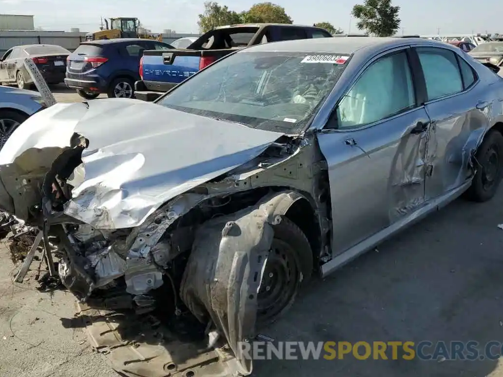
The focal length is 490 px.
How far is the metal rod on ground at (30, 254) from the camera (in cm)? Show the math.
Edges: (42, 231), (16, 282)
Real size: about 36.7 cm
Size in pixels = sqrt((42 - 16)^2 + (282 - 231)^2) = 57 px
Depth = focal length * real size / size in pixels = 490 * 36.7 / 57 = 315.5 cm
